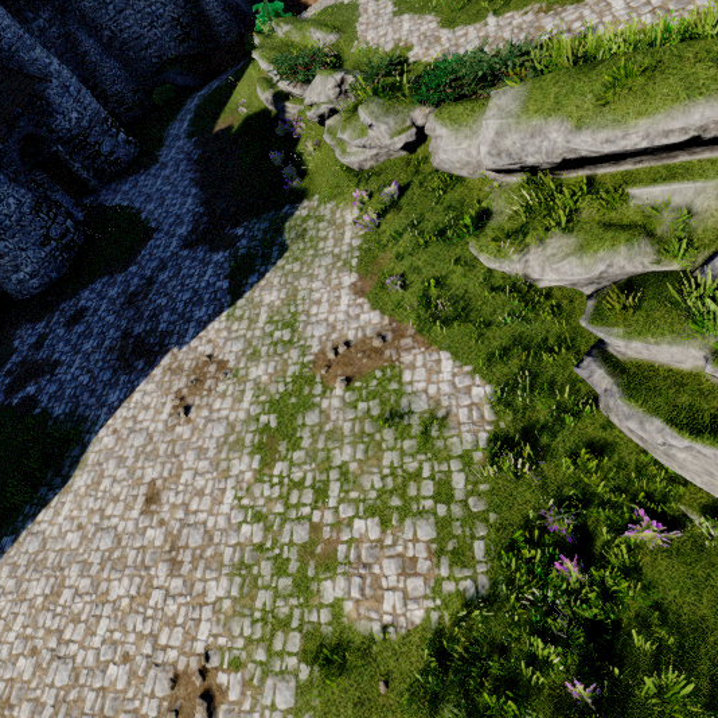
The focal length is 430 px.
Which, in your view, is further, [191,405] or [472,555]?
[191,405]

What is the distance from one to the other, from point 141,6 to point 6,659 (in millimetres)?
33999

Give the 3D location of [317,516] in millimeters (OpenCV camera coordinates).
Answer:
(-915, 3488, 9562)

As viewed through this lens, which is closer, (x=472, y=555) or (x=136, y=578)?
(x=472, y=555)

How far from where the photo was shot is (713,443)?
6.15 meters

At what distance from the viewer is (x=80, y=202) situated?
2432 centimetres

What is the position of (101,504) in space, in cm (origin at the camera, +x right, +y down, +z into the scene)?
(-708, 400, 1179)

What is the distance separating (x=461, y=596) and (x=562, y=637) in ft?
5.40

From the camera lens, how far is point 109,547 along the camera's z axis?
11.0 m

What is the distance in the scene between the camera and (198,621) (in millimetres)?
9242

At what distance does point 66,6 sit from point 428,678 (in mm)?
36844

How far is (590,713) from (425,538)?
3.41 m

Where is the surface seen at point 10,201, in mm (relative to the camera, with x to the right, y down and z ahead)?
(-15269, -6916, 18502)

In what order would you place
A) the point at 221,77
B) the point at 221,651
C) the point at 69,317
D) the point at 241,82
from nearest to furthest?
the point at 221,651, the point at 69,317, the point at 241,82, the point at 221,77

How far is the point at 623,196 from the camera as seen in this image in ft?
29.1

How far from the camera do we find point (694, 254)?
27.2ft

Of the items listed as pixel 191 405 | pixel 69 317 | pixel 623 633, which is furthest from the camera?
pixel 69 317

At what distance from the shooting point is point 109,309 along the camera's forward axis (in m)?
17.5

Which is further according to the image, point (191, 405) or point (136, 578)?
point (191, 405)

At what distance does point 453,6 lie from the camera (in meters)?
15.6

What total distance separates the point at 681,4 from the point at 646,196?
521 centimetres

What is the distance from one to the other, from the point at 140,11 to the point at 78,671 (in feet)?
113

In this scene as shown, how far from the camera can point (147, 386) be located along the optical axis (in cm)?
1373
